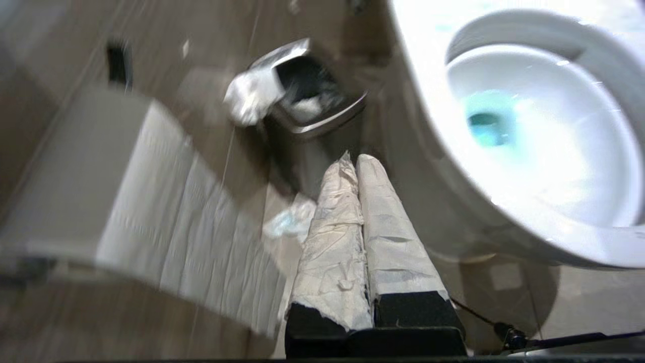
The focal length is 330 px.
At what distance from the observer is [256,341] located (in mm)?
702

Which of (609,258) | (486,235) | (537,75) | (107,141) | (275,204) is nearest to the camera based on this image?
(107,141)

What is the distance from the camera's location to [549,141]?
0.568 metres

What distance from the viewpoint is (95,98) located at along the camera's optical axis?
186 millimetres

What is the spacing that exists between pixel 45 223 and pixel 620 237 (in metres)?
0.475

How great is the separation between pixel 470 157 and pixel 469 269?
0.419m

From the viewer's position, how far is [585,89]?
0.541m

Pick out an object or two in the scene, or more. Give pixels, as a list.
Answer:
- steel waste bin [309, 108]

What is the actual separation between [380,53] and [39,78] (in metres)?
1.019

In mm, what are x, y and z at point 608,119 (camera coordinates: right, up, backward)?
(449, 104, -507)

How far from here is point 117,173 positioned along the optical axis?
0.175 m

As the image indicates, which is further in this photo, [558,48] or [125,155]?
[558,48]

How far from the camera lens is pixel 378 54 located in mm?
1093

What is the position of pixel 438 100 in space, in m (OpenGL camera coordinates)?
(0.159, 0.117, -0.445)

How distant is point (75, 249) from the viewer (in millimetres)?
148

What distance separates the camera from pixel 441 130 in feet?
1.373

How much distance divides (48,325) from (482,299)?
721mm

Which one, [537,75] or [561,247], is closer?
[561,247]
